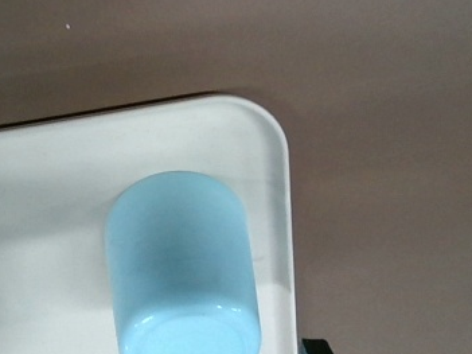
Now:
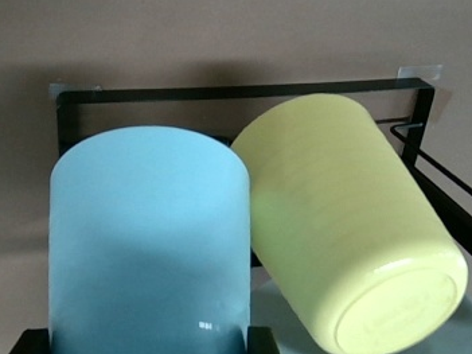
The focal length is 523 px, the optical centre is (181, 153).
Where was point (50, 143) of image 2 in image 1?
out of view
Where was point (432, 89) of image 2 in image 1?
out of view
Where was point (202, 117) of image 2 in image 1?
out of view
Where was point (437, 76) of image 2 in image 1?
out of view
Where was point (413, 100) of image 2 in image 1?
out of view
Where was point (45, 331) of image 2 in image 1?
on the gripper
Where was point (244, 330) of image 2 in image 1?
on the gripper
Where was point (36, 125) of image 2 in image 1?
out of view
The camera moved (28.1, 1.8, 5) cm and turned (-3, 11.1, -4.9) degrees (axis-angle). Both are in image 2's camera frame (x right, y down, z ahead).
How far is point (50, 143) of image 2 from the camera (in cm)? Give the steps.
Match in image 1: out of view, so can't triangulate
Depth ≈ 29.6 cm
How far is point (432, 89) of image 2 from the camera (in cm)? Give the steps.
Match in image 1: out of view, so can't triangulate
Depth ≈ 32.9 cm
